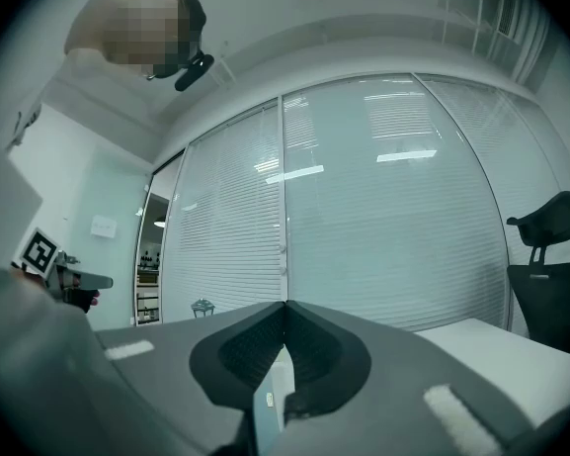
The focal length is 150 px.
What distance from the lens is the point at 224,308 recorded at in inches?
27.89

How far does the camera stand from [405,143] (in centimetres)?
54.2

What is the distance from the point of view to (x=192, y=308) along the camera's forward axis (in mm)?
382

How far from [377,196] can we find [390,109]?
57.4 centimetres

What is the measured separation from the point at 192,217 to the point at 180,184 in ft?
1.521

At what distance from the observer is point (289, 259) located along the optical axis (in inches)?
25.23

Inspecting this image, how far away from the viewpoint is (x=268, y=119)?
36.88 inches

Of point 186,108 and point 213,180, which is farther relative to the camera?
point 186,108

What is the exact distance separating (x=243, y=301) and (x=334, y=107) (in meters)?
1.207

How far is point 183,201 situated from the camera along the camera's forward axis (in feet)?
3.543

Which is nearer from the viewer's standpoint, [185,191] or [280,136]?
[280,136]

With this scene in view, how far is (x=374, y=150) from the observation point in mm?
596

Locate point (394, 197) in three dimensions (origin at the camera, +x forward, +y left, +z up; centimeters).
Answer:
(52.8, -45.1, 12.6)

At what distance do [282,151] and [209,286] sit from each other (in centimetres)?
87.3

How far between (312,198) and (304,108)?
26.24 inches

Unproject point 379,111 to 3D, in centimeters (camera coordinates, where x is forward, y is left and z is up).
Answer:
(62.2, -52.8, 65.0)

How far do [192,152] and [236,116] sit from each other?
0.570m

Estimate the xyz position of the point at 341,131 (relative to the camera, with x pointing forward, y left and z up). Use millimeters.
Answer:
(685, -299, 515)

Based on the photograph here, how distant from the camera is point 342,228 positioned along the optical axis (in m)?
0.587

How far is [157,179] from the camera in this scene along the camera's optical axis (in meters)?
1.536

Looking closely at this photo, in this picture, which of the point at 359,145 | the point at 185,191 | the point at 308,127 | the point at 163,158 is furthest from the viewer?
the point at 163,158

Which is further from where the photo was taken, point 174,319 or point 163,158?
point 163,158

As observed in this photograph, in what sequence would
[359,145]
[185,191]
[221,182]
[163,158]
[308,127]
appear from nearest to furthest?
[359,145] < [308,127] < [221,182] < [185,191] < [163,158]
